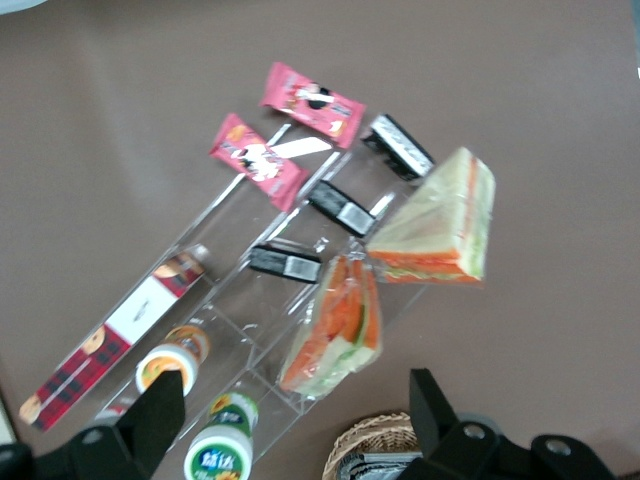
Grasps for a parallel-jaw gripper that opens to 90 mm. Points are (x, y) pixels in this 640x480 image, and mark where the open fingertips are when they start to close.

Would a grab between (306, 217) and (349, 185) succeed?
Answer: Yes

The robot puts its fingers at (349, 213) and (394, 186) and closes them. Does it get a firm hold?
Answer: No

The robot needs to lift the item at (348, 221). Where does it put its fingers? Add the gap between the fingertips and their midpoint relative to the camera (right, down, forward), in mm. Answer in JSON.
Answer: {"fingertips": [[326, 229], [353, 190]], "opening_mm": 52, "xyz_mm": [17, -34, 425]}

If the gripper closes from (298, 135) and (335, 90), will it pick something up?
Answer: Yes

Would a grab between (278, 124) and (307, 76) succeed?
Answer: Yes

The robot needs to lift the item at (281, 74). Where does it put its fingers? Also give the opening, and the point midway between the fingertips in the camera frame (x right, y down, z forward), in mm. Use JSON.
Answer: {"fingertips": [[283, 129], [340, 91]], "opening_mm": 87, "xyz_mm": [-16, -165, 489]}

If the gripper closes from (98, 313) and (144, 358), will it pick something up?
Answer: Yes

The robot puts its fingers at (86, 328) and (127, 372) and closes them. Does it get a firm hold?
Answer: Yes

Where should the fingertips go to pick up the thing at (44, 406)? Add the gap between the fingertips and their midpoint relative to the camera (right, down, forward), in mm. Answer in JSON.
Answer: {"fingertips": [[97, 322], [136, 358]], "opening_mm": 62, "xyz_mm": [-246, 119, 454]}

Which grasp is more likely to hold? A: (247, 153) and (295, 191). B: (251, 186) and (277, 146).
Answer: B

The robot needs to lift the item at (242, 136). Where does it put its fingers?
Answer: [[244, 184], [277, 142]]

